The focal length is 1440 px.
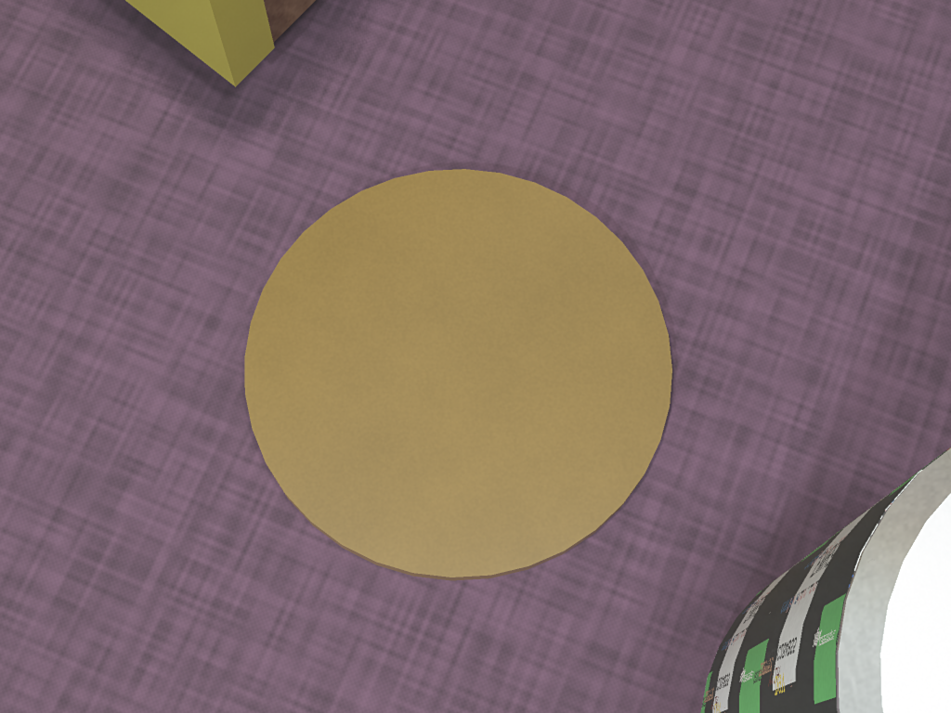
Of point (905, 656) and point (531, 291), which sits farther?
point (531, 291)

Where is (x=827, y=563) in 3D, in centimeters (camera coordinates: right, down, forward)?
(4.9, 2.9, 19.9)

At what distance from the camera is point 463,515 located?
0.280 m

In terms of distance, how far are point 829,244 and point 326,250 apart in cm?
10.6

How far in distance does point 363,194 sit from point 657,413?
76 millimetres

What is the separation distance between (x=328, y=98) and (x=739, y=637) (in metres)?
0.145

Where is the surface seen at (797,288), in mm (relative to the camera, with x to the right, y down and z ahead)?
(67, -14, 300)

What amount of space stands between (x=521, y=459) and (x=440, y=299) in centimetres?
3.7

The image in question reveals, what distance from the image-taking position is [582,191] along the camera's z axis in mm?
306

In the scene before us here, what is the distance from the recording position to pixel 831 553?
0.201 metres

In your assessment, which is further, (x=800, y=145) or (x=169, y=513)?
(x=800, y=145)

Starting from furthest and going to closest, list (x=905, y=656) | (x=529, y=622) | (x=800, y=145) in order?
(x=800, y=145)
(x=529, y=622)
(x=905, y=656)

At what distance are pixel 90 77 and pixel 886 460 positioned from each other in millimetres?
187

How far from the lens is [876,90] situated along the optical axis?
0.314 metres

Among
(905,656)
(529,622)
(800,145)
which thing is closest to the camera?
(905,656)

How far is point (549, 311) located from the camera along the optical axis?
293 millimetres

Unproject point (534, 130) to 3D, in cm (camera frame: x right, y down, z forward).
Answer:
(1.3, -4.9, 31.0)

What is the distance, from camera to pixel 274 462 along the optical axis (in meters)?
0.283

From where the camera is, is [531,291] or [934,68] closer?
[531,291]

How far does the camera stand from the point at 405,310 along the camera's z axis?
293mm

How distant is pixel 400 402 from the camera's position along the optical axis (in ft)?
0.941

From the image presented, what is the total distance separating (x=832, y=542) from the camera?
211 millimetres

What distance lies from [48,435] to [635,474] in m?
0.118
